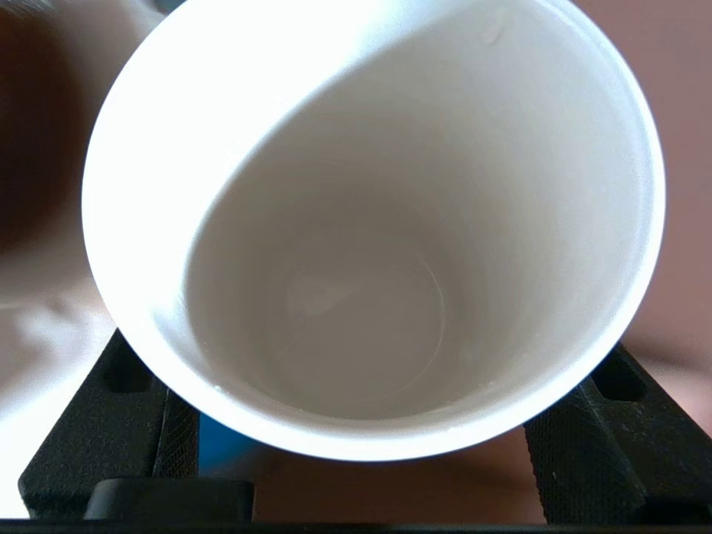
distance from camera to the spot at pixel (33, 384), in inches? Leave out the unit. 7.7
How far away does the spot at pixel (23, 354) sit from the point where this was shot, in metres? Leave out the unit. 0.192
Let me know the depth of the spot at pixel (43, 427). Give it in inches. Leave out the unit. 7.9
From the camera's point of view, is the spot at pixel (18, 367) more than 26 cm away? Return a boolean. False
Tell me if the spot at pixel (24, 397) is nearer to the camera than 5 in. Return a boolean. False
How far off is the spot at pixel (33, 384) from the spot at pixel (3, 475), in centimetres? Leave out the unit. 4.0
